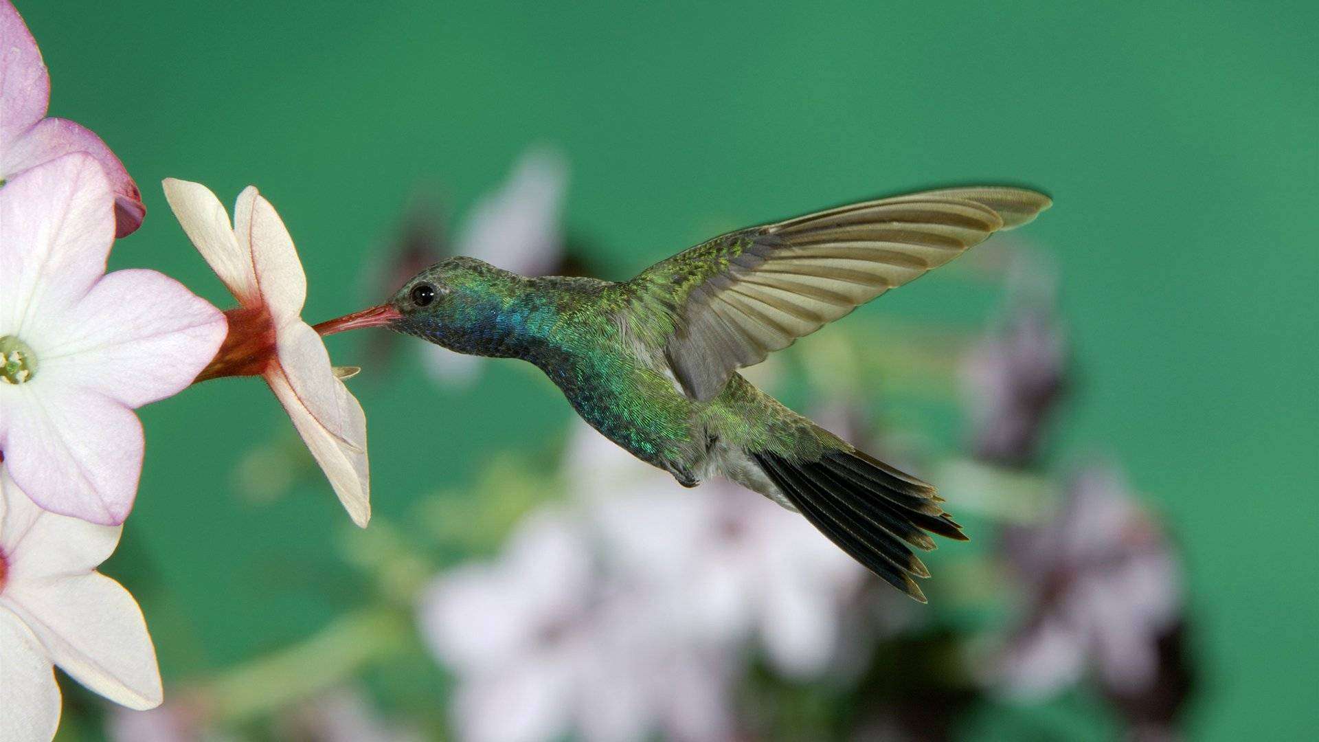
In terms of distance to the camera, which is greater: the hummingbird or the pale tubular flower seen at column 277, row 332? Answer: hummingbird
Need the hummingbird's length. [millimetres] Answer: 94
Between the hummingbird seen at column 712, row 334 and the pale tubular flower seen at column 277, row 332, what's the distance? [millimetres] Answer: 62
